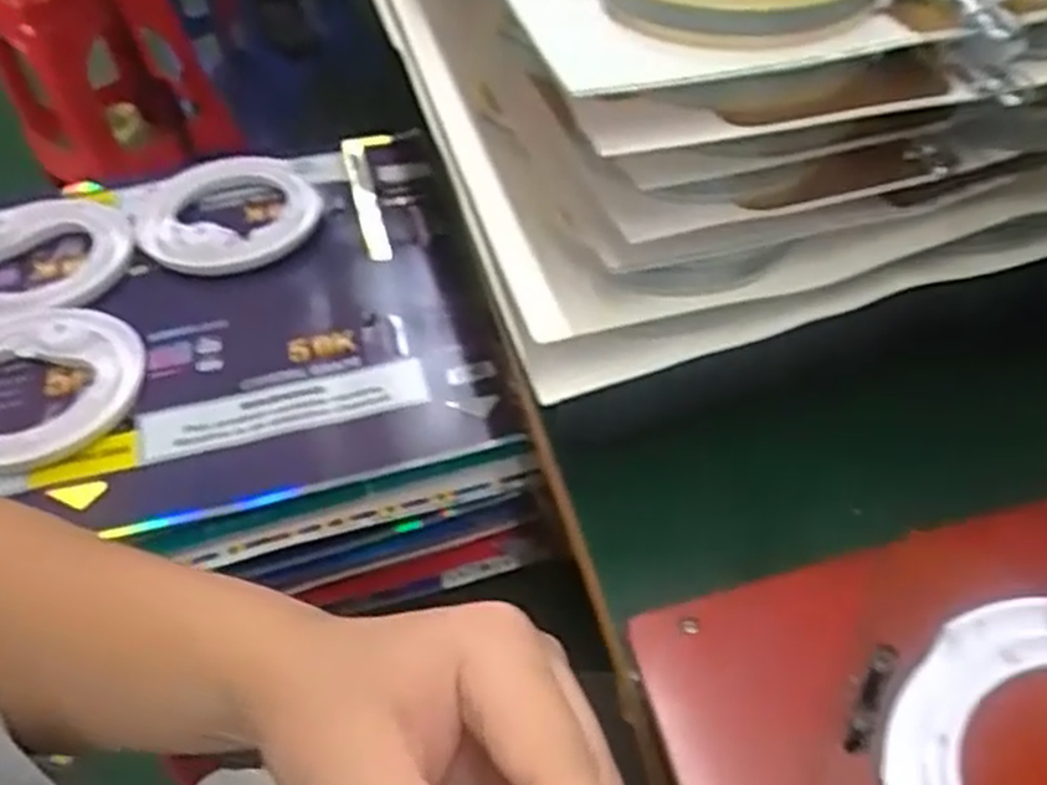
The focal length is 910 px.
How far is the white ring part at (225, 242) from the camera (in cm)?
69.4
